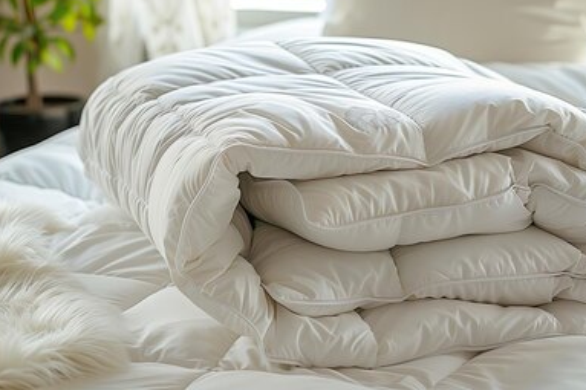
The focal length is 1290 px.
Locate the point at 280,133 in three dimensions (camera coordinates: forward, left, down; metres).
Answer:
(1.27, 0.01, -0.06)

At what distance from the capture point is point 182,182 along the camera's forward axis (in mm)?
1253

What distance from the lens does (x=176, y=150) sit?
1.33 meters

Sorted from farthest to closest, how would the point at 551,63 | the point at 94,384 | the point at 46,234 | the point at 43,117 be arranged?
the point at 43,117 > the point at 551,63 > the point at 46,234 > the point at 94,384

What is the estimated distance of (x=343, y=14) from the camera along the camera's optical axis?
2.46 metres

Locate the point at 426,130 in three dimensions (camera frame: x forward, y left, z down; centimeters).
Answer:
(133, -14, -7)

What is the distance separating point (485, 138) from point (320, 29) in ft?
4.25

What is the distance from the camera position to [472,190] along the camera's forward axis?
1.32m

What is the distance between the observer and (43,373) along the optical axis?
1.24m

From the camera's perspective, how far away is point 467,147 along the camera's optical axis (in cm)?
132

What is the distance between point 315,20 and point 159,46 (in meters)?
0.71

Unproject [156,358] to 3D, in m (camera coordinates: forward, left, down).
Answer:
(1.33, 0.14, 0.17)

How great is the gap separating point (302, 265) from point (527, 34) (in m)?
1.22

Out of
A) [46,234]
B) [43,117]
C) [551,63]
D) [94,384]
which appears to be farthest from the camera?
[43,117]

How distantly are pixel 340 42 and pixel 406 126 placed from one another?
354 mm

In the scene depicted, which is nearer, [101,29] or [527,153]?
[527,153]

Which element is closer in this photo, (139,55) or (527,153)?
(527,153)

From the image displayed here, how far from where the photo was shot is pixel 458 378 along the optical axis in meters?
1.27

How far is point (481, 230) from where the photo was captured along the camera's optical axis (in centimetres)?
135

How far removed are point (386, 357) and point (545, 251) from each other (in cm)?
21

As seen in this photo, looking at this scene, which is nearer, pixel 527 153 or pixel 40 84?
pixel 527 153

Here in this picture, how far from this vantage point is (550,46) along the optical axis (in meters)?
2.37

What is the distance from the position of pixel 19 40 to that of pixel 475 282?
2252 millimetres
